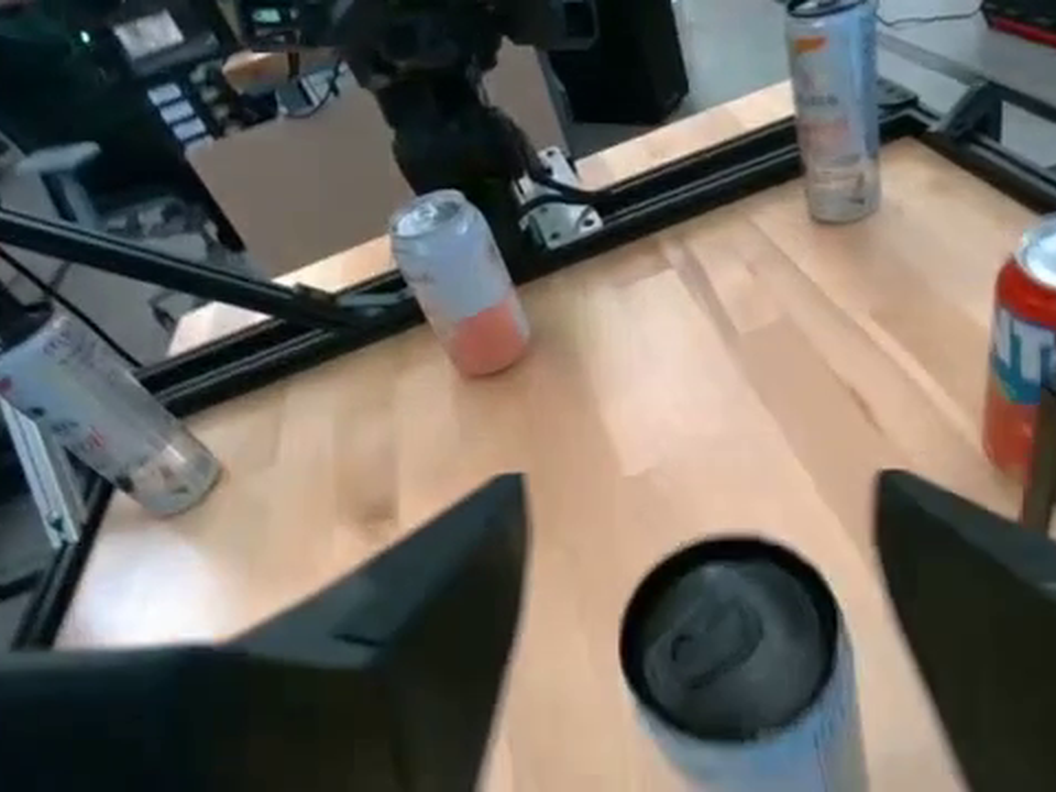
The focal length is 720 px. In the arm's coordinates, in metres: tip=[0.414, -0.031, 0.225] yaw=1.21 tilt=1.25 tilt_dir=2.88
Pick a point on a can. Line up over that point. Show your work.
Can: pixel (735, 645)
Spot straight below the gripper: (773, 730)
Gap right in the image ~ -0.006 m
Gap up in the image ~ 0.020 m
Image right, in the arm's axes = (cos(yaw), sin(yaw)) = (cos(1.21), sin(1.21)) = (0.353, 0.936)
Image up, in the arm's axes = (-sin(yaw), cos(yaw)) = (-0.936, 0.353)
Move = gap right * image right + gap up * image up = -0.006 * (0.353, 0.936) + 0.020 * (-0.936, 0.353) = (-0.021, 0.001) m
New position = tip + move = (0.414, -0.031) + (-0.021, 0.001) = (0.393, -0.030) m
Length of the move = sqrt((-0.021)**2 + 0.001**2) = 0.021 m
Lined up before the move (within 0.02 m)? 0.021 >= 0.02, so no
